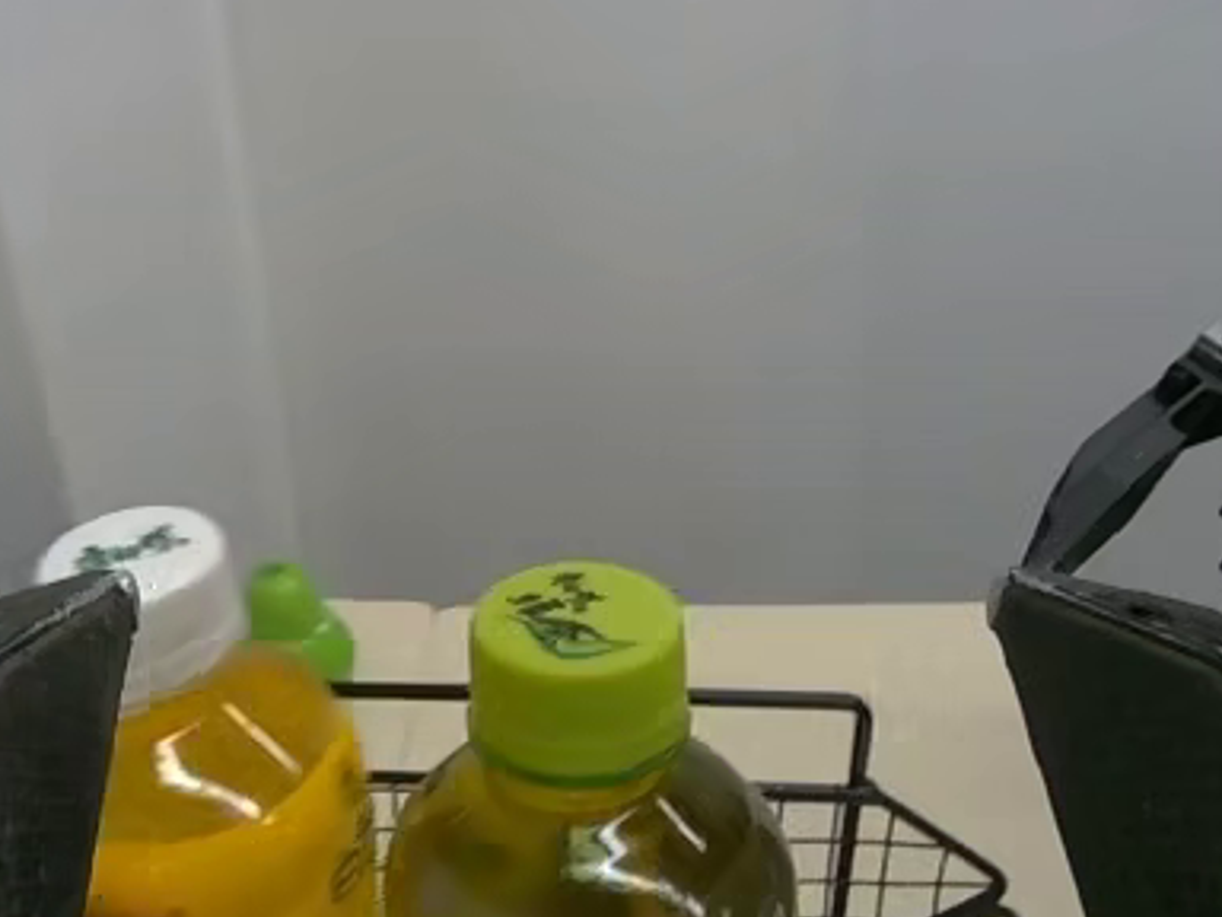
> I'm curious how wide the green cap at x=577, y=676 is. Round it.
roughly 3 centimeters
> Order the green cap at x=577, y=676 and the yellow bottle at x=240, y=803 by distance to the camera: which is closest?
The green cap is closer to the camera.
